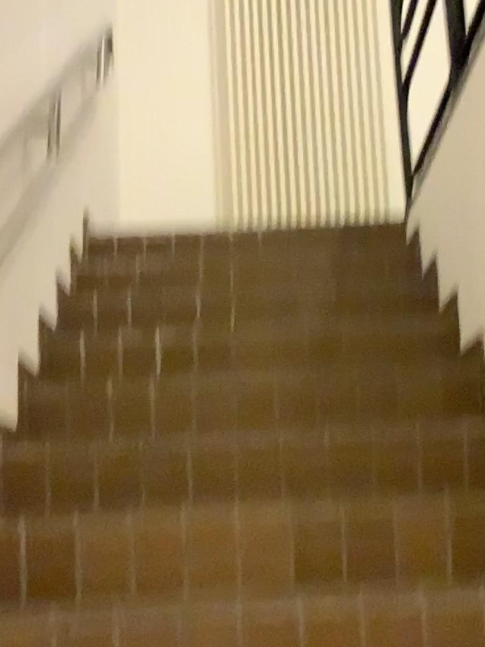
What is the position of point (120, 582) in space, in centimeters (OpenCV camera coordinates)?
(-23, 49, 212)

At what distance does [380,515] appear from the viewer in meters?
2.35

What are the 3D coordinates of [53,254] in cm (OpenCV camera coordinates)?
(-64, -23, 382)

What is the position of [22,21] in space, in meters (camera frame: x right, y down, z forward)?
(-0.62, -0.85, 3.19)

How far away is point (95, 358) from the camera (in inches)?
134

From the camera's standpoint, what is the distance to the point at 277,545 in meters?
2.25

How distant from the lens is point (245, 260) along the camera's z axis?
4.38 metres

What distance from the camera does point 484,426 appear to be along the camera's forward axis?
106 inches

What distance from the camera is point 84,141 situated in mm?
4432

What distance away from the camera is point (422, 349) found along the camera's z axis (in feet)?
10.9

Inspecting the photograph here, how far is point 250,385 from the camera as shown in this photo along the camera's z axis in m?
3.13

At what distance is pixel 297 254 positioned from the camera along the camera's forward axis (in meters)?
4.38
